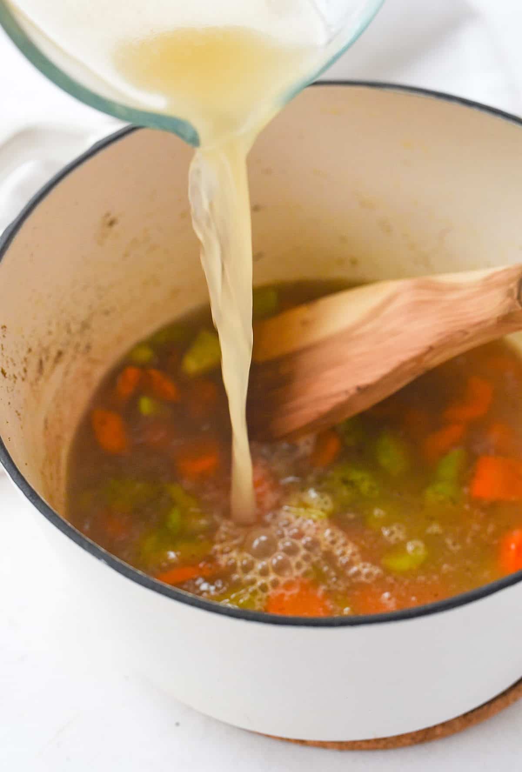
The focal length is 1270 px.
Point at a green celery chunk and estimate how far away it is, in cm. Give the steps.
Position in the image: (447, 479)
Endpoints: (436, 503), (460, 448)
Size in pixels = sqrt((460 - 436)**2 + (503 - 448)**2) = 60 px
Actual size ~ 2.3 cm
Depth = focal length * actual size / size in pixels = 1270 * 2.3 / 60 = 48.7 cm
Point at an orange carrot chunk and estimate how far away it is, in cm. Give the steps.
Position in the image: (298, 600)
Endpoints: (268, 599), (329, 603)
Size in pixels = sqrt((329 - 268)**2 + (603 - 599)**2) = 61 px
Actual size ~ 2.2 cm
Depth = focal length * actual size / size in pixels = 1270 * 2.2 / 61 = 45.8 cm
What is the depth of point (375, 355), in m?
0.468
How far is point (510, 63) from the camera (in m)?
0.558
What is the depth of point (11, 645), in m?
0.442
